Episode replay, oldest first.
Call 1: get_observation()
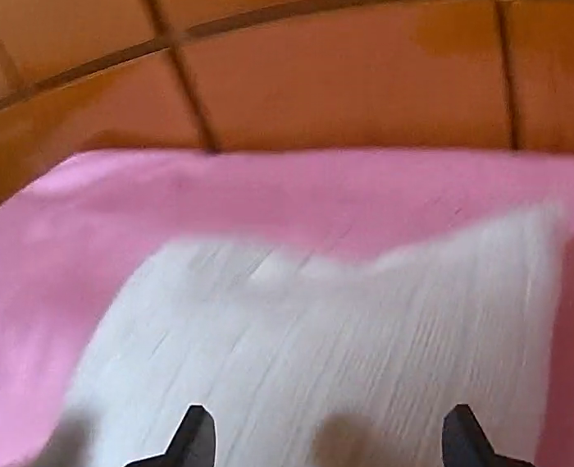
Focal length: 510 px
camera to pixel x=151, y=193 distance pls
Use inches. 23.8
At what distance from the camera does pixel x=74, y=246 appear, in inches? 21.2
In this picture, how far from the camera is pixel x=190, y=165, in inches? 25.5
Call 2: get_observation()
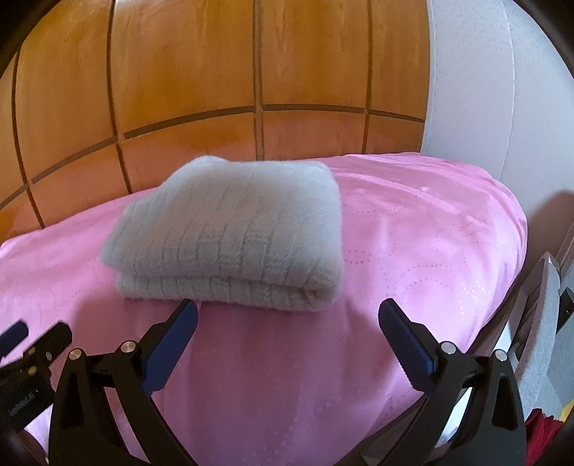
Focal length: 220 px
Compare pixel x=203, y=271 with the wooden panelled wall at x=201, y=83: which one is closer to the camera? pixel x=203, y=271
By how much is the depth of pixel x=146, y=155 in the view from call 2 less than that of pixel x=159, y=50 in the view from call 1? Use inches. 4.9
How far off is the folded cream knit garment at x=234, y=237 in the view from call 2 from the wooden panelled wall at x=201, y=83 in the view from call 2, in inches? 19.9
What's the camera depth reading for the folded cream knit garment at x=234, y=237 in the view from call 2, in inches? 6.6
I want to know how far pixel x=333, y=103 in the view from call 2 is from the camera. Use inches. 23.7
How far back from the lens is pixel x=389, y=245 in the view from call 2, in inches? 9.9
